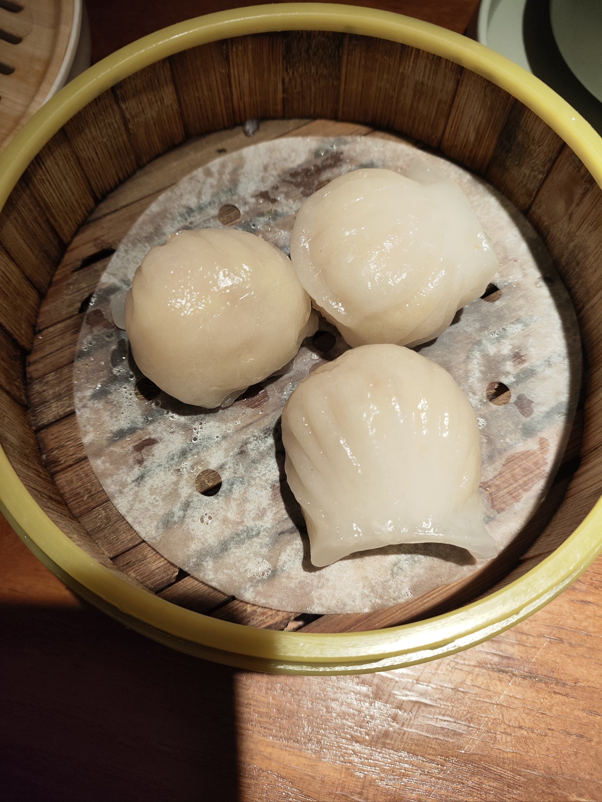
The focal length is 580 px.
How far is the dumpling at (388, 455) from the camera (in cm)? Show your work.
Edges: (386, 344), (386, 546)
Physical size ≈ 5.0 cm
Apparent size = 546 - 344 = 202 px
Distance from the camera = focal length · physical size / apparent size = 580 · 5.0 / 202 = 14.4 cm
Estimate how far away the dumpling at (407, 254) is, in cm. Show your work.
Edges: (290, 257), (497, 257)
Physical size ≈ 5.8 cm
Apparent size = 497 - 290 = 207 px
Distance from the camera = focal length · physical size / apparent size = 580 · 5.8 / 207 = 16.3 cm
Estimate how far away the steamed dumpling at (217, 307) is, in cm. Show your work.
Edges: (124, 315), (310, 315)
Physical size ≈ 4.9 cm
Apparent size = 310 - 124 = 186 px
Distance from the camera = focal length · physical size / apparent size = 580 · 4.9 / 186 = 15.3 cm
